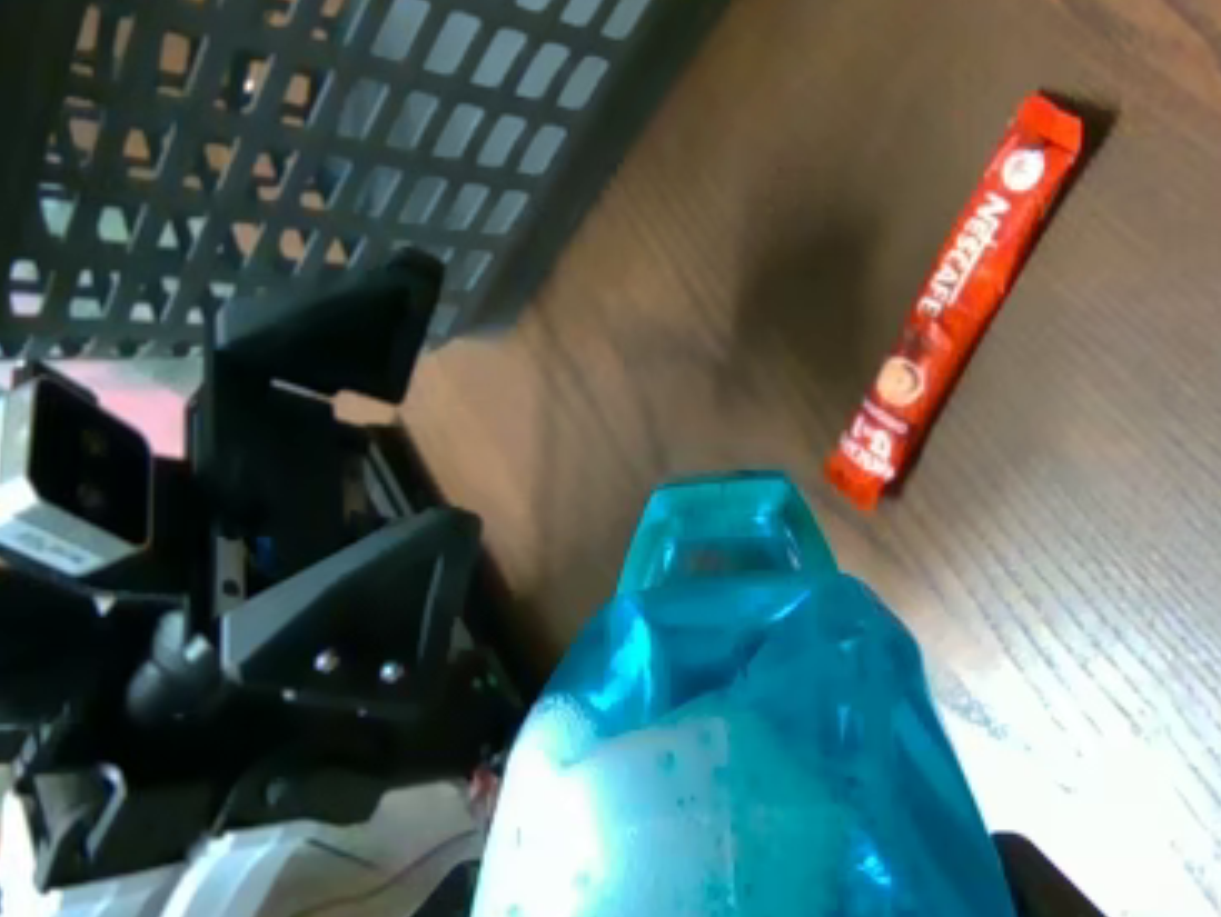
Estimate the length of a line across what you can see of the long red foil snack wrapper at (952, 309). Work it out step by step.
Real span ≈ 15.5 cm
Opposite edges: (848, 499), (1064, 107)
Span in pixels = sqrt((1064 - 848)^2 + (499 - 107)^2) = 448 px
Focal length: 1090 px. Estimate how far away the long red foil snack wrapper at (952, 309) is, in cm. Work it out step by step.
Depth = focal length * real span / span in pixels = 1090 * 15.5 / 448 = 37.7 cm
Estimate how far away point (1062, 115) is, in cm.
35.5
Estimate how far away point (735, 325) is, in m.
0.469
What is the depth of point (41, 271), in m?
0.398
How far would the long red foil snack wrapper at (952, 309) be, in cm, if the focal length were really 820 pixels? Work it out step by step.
Depth = focal length * real span / span in pixels = 820 * 15.5 / 448 = 28.4 cm
